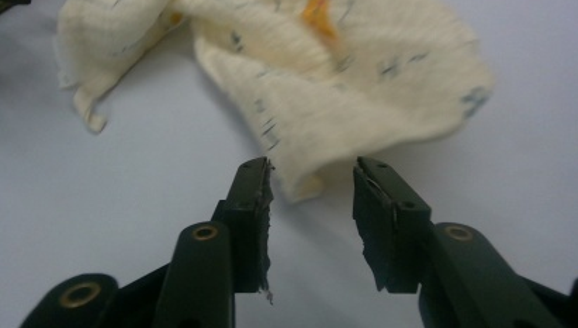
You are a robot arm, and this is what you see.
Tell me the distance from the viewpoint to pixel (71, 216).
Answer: Around 18.1 centimeters
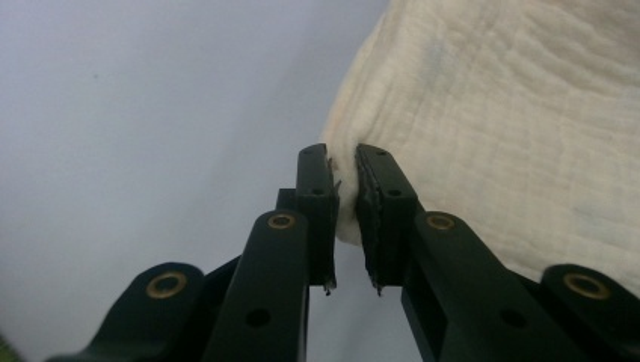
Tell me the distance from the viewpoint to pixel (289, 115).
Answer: Around 20.7 centimeters
